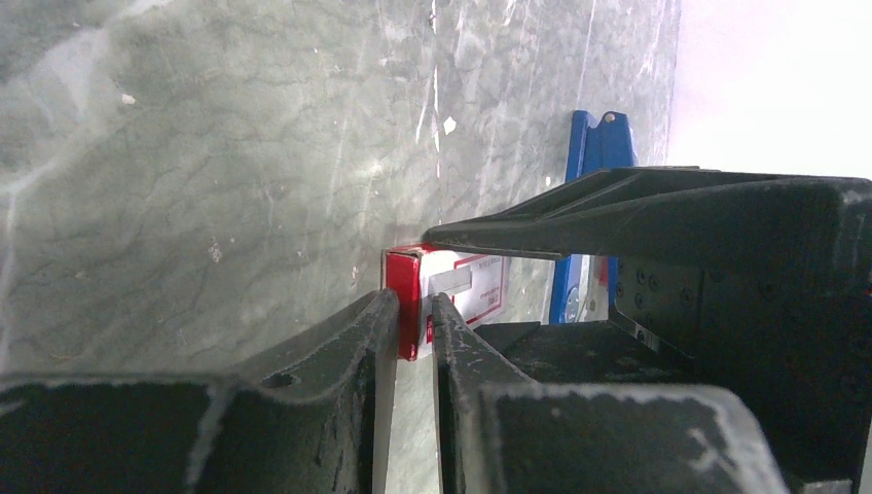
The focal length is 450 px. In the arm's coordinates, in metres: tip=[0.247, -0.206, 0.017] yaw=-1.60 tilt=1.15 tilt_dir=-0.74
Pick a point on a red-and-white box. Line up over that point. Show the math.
Red-and-white box: pixel (425, 272)
Going straight down, the gripper lands at: (416, 301)
Error right in the image ≈ 0.001 m
Error up in the image ≈ 0.010 m
Image right, in the arm's axes = (cos(yaw), sin(yaw)) = (cos(-1.60), sin(-1.60)) = (-0.029, -1.000)
Image up, in the arm's axes = (-sin(yaw), cos(yaw)) = (1.000, -0.029)
Move = error right × image right + error up × image up = 0.001 × (-0.029, -1.000) + 0.010 × (1.000, -0.029) = (0.010, -0.001) m
Goal = tip + move = (0.247, -0.206) + (0.010, -0.001) = (0.257, -0.207) m
Distance to move = √(0.010² + (-0.001)²) = 0.010 m
Lined up to begin with (within 0.02 m)? 0.010 < 0.02, so yes
